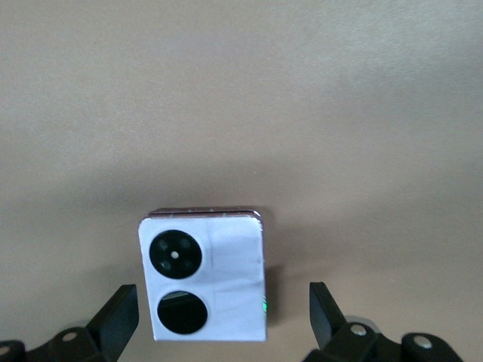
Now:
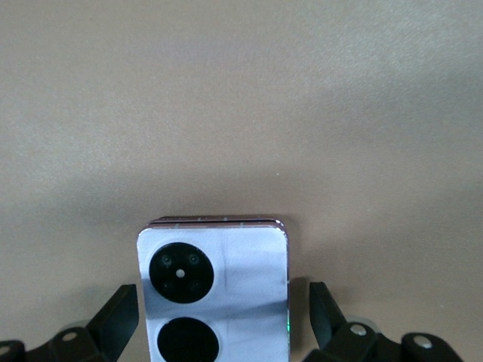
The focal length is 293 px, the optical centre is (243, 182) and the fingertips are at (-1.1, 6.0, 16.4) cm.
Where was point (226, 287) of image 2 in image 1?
[212, 266]
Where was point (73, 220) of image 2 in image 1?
[84, 212]
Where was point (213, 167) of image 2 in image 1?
[205, 161]
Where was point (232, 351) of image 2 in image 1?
[219, 317]
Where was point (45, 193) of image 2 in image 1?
[59, 189]
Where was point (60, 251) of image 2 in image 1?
[74, 238]
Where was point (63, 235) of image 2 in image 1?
[76, 224]
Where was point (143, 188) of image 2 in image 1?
[144, 184]
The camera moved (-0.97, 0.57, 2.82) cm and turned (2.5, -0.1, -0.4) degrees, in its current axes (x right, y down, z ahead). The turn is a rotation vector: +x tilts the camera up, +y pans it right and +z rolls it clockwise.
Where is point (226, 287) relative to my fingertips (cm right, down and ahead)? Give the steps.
Same point in image 1: (212, 266)
Lens distortion: small
With the camera's turn undone = (212, 266) rotated by (-2.5, 0.1, 0.4) degrees = (211, 280)
Parallax in x = 211 − 226 = -15 px
Pixels from centre = 211 − 243 = -32 px
Depth = (focal length × move right − pixels from centre × move ahead) / parallax = (293 × (-0.97) − (-32) × 2.82) / (-15) = (-284.21 − (-90.24)) / (-15) = -193.97 / (-15) = 12.9 cm
Right of the camera = (x − centre x) × depth / focal length = (226 − 243) × 12.9 / 293 = -0.7 cm
Down from the camera = (y − centre y) × depth / focal length = (287 − 182) × 12.9 / 293 = 4.6 cm
From the fingertips = (right, down, depth) − fingertips = (-0.7, 4.6, 12.9) − (-1.1, 6.0, 16.4) = (0.4, -1.4, -3.5) cm
Between the fingers? maybe
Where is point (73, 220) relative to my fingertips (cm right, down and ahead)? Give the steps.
Same point in image 1: (84, 212)
Lens distortion: small
With the camera's turn undone = (84, 212) rotated by (-2.5, 0.1, 0.4) degrees = (84, 224)
Parallax in x = 84 − 73 = 11 px
Pixels from centre = 84 − 243 = -159 px
Depth = (focal length × move right − pixels from centre × move ahead) / parallax = (293 × (-0.97) − (-159) × 2.82) / 11 = (-284.21 − (-448.38)) / 11 = 164.17 / 11 = 14.9 cm
Right of the camera = (x − centre x) × depth / focal length = (73 − 243) × 14.9 / 293 = -8.6 cm
Down from the camera = (y − centre y) × depth / focal length = (220 − 182) × 14.9 / 293 = 1.9 cm
From the fingertips = (right, down, depth) − fingertips = (-8.6, 1.9, 14.9) − (-1.1, 6.0, 16.4) = (-7.5, -4.1, -1.5) cm
Between the fingers? no
